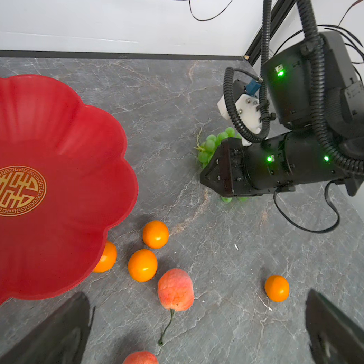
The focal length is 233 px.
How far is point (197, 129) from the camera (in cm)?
44.0
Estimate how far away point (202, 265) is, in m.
0.317
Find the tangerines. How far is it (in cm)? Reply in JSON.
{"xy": [155, 234], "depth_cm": 28.4}
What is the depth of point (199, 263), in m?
0.316
